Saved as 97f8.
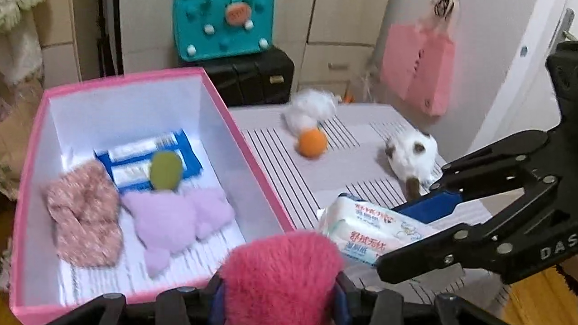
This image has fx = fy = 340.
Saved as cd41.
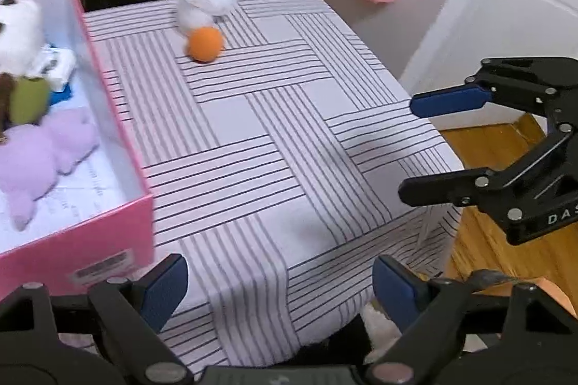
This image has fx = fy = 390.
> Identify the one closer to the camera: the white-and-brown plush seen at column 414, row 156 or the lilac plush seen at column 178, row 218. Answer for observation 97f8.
The lilac plush.
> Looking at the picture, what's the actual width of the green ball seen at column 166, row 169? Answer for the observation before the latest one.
3.9 centimetres.
